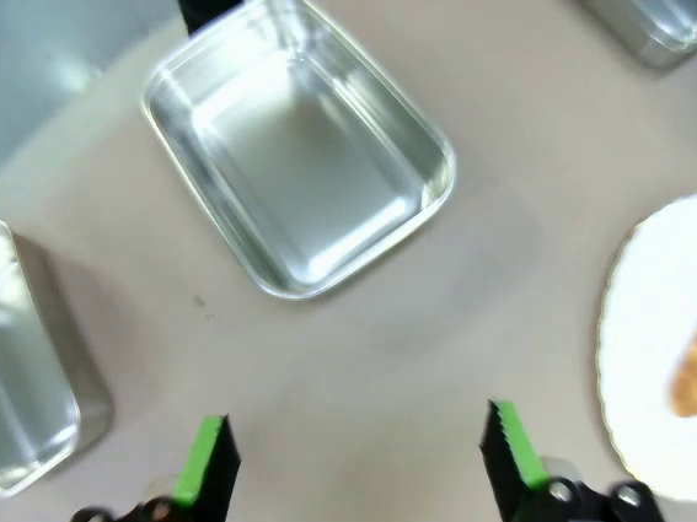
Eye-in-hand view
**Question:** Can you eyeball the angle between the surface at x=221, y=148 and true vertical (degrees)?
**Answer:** 87°

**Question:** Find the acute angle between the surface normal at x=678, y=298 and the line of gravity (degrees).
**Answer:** 3°

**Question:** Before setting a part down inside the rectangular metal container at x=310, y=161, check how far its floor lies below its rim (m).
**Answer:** 0.053 metres

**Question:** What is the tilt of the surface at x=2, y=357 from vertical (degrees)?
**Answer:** 87°

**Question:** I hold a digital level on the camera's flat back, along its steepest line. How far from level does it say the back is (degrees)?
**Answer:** 12°

